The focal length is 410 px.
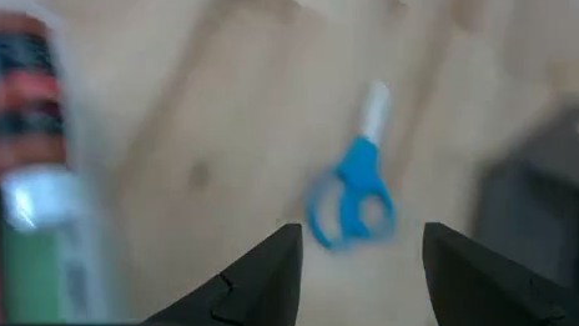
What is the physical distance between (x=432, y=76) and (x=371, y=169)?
9.8 cm

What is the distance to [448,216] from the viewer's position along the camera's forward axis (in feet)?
0.92

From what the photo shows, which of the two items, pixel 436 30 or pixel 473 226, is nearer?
pixel 473 226

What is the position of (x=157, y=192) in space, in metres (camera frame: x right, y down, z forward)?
(-0.083, 0.019, 0.266)

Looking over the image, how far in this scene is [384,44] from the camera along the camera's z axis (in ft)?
1.05

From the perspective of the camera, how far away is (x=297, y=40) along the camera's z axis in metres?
0.31

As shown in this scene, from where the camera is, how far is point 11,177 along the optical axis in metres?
0.18

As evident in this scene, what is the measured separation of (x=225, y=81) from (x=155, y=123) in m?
0.06

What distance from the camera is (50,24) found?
0.962ft

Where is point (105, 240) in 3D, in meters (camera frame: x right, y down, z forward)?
(-0.110, 0.047, 0.253)

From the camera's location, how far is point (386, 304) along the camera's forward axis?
0.26 meters

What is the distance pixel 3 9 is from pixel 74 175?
179mm

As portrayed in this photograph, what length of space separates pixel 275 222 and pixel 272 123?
71mm

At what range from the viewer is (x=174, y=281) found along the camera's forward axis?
250 mm

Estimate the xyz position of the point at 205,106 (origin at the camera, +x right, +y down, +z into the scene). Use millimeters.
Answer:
(-57, -39, 287)

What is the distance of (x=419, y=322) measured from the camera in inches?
10.07

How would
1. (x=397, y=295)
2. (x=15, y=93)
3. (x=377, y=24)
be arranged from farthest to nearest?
1. (x=377, y=24)
2. (x=397, y=295)
3. (x=15, y=93)

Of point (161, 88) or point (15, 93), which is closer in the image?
point (15, 93)

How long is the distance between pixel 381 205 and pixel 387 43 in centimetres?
13.3

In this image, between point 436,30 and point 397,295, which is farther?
point 436,30

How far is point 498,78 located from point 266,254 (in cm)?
31.0

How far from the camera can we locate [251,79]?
0.30 metres

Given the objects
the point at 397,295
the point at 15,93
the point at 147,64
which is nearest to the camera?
the point at 15,93
